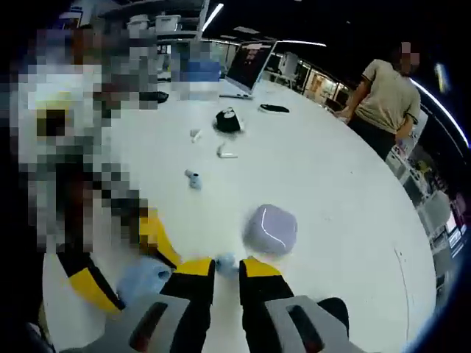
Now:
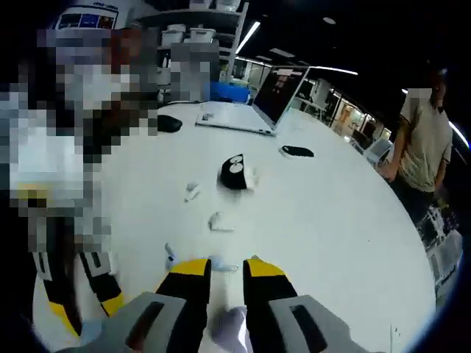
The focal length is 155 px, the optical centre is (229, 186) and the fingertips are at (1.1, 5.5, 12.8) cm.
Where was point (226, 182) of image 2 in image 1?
[222, 129]
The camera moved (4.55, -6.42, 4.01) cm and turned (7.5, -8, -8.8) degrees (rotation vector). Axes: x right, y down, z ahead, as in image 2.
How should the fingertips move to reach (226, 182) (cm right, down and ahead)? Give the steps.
Match in image 1: (222, 129)
Lens distortion: too large to triangulate
Depth ≈ 25.3 cm
Right of the camera ≈ -0.6 cm
Down from the camera ≈ -0.5 cm
Offset = (right, down, depth) − fingertips = (-0.6, -0.5, 25.3) − (1.1, 5.5, 12.8) = (-1.7, -6.0, 12.5) cm
If I closed now, would that point be between the fingertips? no
